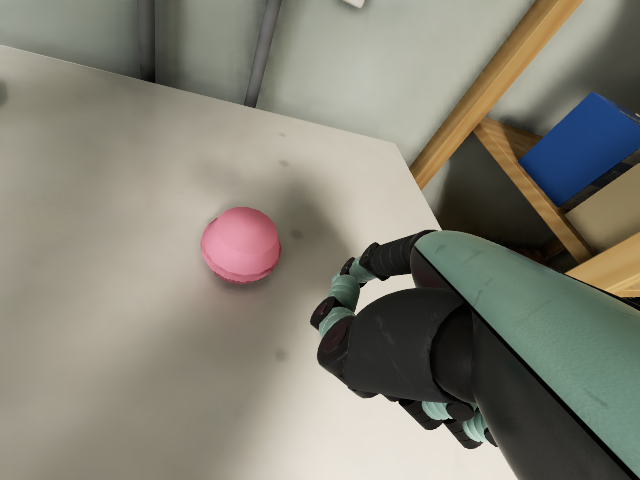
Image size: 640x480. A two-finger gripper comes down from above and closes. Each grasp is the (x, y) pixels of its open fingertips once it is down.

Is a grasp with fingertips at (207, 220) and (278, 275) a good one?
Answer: Yes

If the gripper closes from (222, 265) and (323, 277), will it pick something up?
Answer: No

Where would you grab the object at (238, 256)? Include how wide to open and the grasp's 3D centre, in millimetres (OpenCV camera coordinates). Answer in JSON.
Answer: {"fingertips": [[187, 233], [290, 265]], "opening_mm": 87, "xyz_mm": [-65, 9, 254]}

